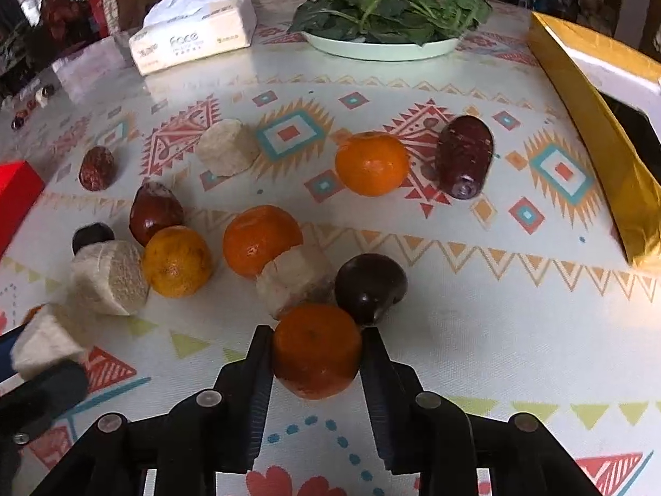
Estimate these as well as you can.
Q: Jaw opening for the orange mandarin? Roughly is fine.
A: 3 centimeters
Q: What distance separates the orange mandarin from the camera?
1) 17 centimeters
2) 10 centimeters
A: 2
